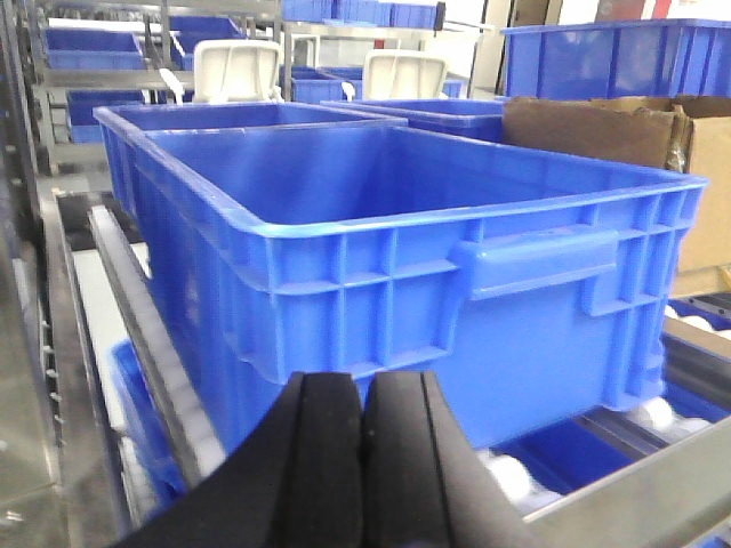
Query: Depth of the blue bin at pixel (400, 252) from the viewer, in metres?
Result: roughly 0.279 m
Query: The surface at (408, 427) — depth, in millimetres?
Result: roughly 89 mm
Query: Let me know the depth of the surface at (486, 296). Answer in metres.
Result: roughly 0.289 m
